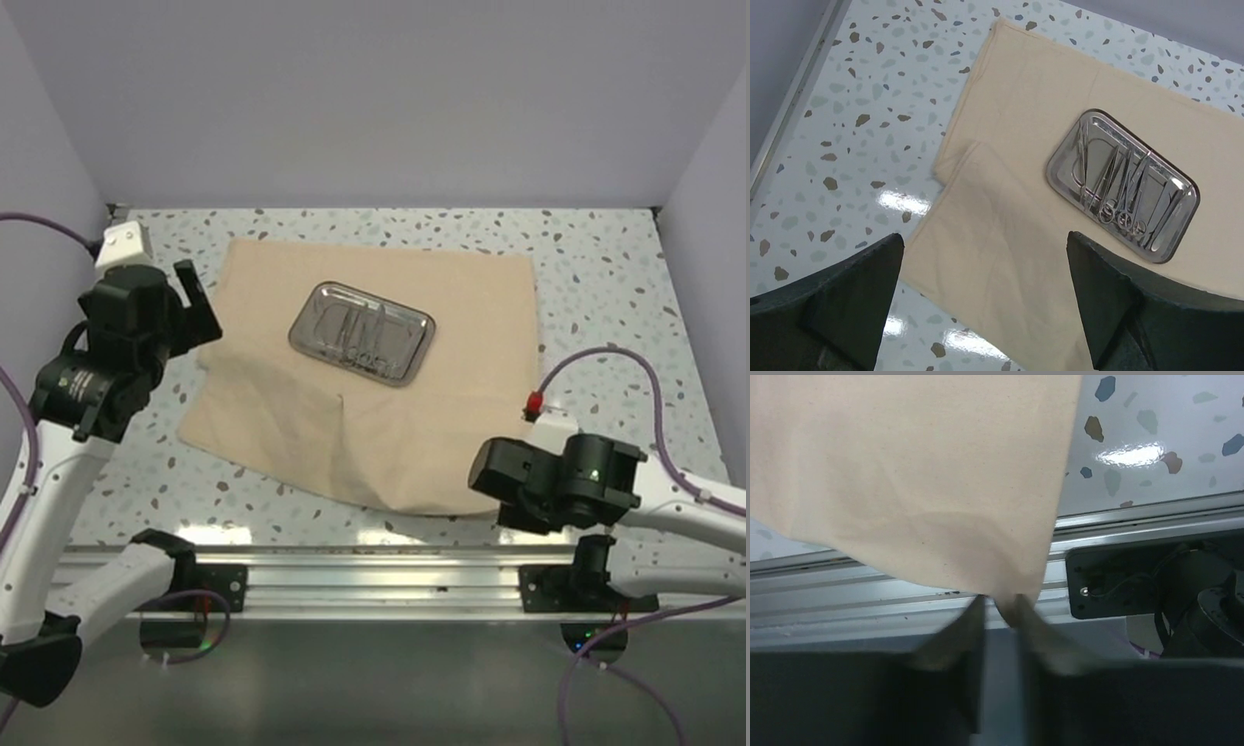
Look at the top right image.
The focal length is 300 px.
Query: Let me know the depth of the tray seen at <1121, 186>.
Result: The depth is 0.486 m.
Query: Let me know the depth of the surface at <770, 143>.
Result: The depth is 0.410 m.
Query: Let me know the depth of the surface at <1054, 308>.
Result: The depth is 0.428 m.
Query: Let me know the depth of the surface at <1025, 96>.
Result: The depth is 0.492 m.
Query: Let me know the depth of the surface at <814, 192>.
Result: The depth is 0.404 m.
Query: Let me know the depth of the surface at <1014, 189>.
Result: The depth is 0.455 m.
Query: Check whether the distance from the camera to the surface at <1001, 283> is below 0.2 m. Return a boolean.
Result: False
